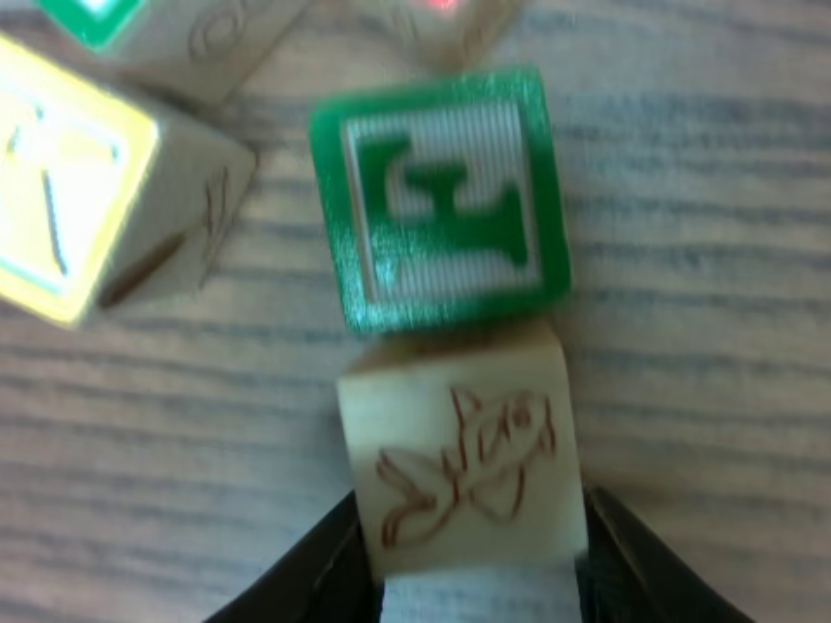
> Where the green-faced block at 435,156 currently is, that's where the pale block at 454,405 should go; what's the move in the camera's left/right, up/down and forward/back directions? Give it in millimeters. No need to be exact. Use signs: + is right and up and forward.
-2, 31, -2
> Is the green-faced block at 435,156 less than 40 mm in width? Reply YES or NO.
YES
